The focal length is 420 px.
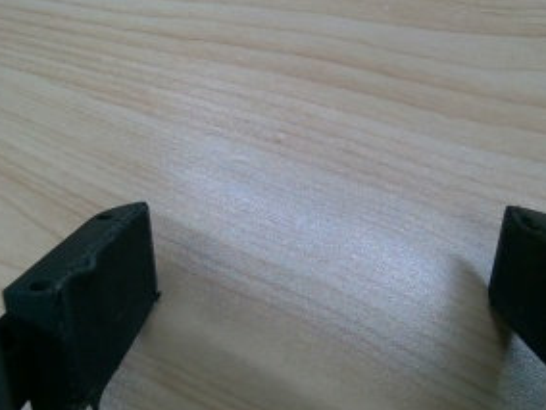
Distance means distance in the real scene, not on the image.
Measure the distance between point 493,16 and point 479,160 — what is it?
6.3 cm

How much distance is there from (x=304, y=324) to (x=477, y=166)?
66 mm

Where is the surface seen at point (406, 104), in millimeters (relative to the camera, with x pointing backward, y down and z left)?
(-126, -30, -41)

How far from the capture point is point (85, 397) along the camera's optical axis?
0.07m

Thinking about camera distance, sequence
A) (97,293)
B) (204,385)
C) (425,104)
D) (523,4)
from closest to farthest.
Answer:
(97,293)
(204,385)
(425,104)
(523,4)

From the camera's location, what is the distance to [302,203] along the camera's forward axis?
0.11 meters

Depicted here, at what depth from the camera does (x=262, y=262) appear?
0.10 m

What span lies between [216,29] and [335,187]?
0.237ft

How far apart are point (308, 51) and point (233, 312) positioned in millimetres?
88

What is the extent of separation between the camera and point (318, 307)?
3.85 inches

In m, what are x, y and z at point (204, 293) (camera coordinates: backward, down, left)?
(-0.100, 0.021, 0.016)

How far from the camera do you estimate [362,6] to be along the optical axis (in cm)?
14.7

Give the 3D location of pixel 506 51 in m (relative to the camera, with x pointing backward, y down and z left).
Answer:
(-0.136, -0.051, -0.077)

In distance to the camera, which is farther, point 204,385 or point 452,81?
point 452,81

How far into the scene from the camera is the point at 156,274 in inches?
4.06

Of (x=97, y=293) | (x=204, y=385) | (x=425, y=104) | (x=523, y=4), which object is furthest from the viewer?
(x=523, y=4)

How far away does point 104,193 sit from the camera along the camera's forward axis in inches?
4.51

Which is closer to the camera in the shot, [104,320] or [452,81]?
[104,320]

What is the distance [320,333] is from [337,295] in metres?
0.01

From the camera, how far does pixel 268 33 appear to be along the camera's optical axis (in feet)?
0.47

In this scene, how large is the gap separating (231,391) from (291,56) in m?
0.10

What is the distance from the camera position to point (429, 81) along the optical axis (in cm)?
13.0

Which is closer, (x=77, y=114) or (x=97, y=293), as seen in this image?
(x=97, y=293)
